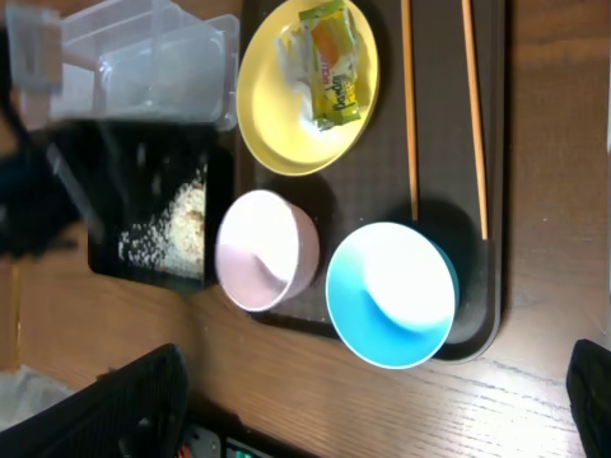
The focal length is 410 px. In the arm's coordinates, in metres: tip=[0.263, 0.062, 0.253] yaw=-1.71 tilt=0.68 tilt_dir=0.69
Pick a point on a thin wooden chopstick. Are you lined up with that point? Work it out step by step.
Thin wooden chopstick: pixel (479, 140)
Where the gripper would land if lowered straight down: (544, 276)
Error right in the picture ≈ -0.049 m
Error up in the picture ≈ 0.110 m
Picture right, in the arm's axes = (cos(yaw), sin(yaw)) = (cos(-1.71), sin(-1.71)) = (-0.139, -0.990)
Picture up, in the arm's axes = (-sin(yaw), cos(yaw)) = (0.990, -0.139)
Move = error right × picture right + error up × picture up = -0.049 × (-0.139, -0.990) + 0.110 × (0.990, -0.139) = (0.116, 0.033) m
New position = tip + move = (0.263, 0.062) + (0.116, 0.033) = (0.379, 0.095) m
Distance to move = √(0.116² + 0.033²) = 0.121 m
Lined up (within 0.02 m)? 0.121 ≥ 0.02, so no
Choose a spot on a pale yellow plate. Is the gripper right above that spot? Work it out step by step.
Pale yellow plate: pixel (294, 150)
Where the gripper would land if lowered straight down: (544, 276)
Error right in the picture ≈ -0.249 m
Error up in the picture ≈ 0.121 m
Picture right, in the arm's axes = (cos(yaw), sin(yaw)) = (cos(-1.71), sin(-1.71)) = (-0.139, -0.990)
Picture up, in the arm's axes = (-sin(yaw), cos(yaw)) = (0.990, -0.139)
Move = error right × picture right + error up × picture up = -0.249 × (-0.139, -0.990) + 0.121 × (0.990, -0.139) = (0.154, 0.230) m
New position = tip + move = (0.263, 0.062) + (0.154, 0.230) = (0.417, 0.292) m
Distance to move = √(0.154² + 0.230²) = 0.277 m
Lined up (within 0.02 m)? 0.277 ≥ 0.02, so no
